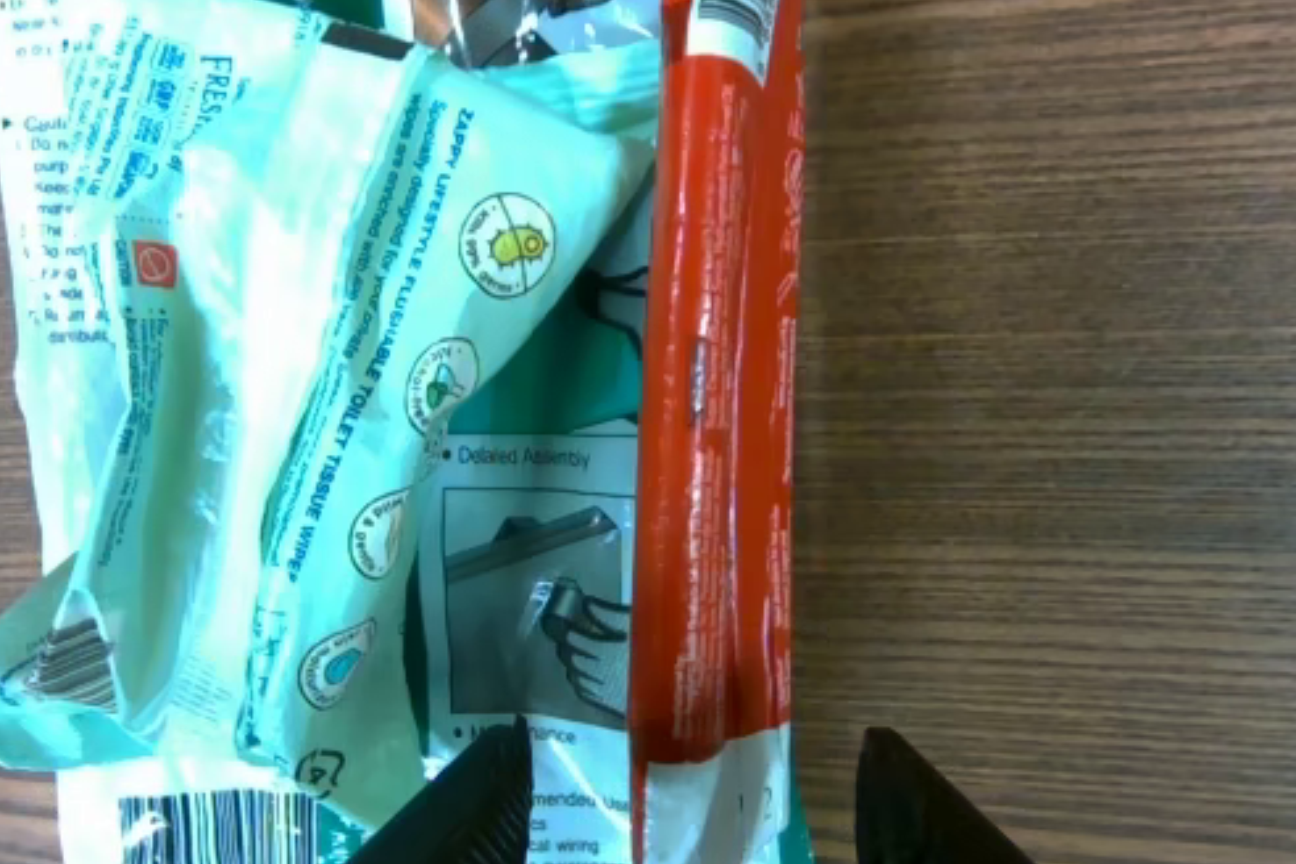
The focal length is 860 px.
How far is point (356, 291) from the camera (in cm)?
10.0
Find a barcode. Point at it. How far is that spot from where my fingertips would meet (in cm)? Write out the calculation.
Where the fingertips would meet: at (690, 767), depth ~ 9.5 cm
Barcode: at (222, 846), depth ~ 14.8 cm
Forward = object depth - fingertip depth = 14.8 - 9.5 = 5.3 cm
Right of the fingertips ~ -8.2 cm
Down from the fingertips ~ 3.4 cm
Straight-line distance = sqrt(forward**2 + right**2 + down**2) = sqrt(5.3**2 + (-8.2)**2 + 3.4**2) = 10.3 cm
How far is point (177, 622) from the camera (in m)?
0.109
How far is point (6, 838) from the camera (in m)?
0.178
